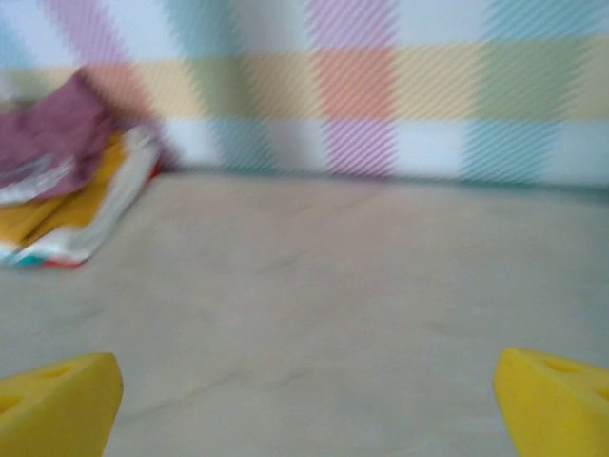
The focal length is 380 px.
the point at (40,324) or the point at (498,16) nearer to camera point at (498,16)
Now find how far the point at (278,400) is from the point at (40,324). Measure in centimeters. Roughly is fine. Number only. 31
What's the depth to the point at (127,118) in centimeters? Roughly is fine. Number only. 58
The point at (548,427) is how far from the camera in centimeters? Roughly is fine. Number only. 7
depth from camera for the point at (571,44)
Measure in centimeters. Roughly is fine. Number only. 34
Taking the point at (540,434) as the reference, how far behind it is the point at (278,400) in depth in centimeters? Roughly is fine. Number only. 26
